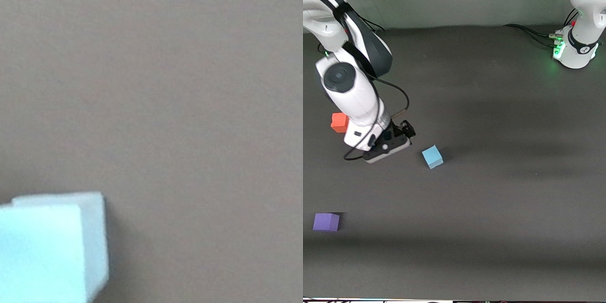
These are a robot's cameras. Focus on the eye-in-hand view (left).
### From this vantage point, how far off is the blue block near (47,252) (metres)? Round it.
0.32

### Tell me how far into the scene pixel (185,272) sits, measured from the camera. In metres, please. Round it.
0.37

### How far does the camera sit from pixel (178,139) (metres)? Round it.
0.37

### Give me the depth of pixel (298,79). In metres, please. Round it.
0.36

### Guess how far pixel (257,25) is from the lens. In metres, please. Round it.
0.36

